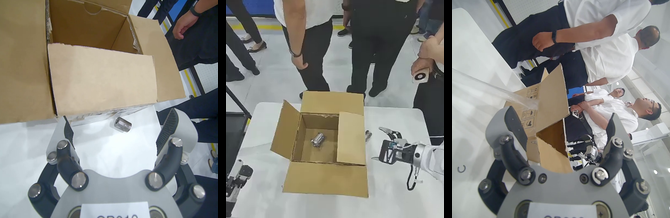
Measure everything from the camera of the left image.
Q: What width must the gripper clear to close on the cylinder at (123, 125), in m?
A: 0.036 metres
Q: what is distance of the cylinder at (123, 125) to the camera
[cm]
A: 33.9 centimetres
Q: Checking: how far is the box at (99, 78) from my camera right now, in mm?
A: 189 millimetres
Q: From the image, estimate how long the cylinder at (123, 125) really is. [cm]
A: 5.6 centimetres
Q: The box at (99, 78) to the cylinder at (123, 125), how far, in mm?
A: 195 millimetres
